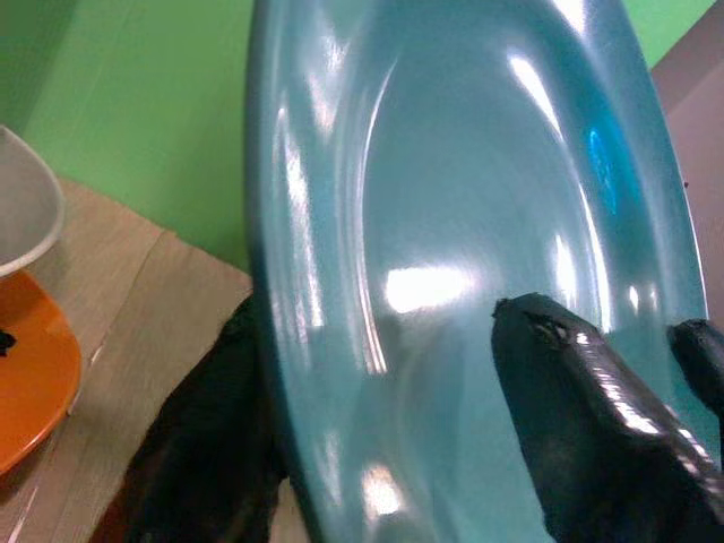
Input: how far away is the orange dish seen at column 35, row 373 from the camera in this shot
Answer in cm.
Output: 21.4
Input: how far away is the spot at column 391, row 378 from the camera in this shot
Answer in cm.
Output: 9.9
Input: how far away is the spot at column 136, row 370 from the camera in this shot
Answer in cm.
Output: 27.3
Input: how far away is the spot at column 390, row 298 from the camera in this shot
Answer in cm.
Output: 10.6
Input: how far away is the spot at column 131, row 132 from the camera in this shot
Answer in cm.
Output: 34.7
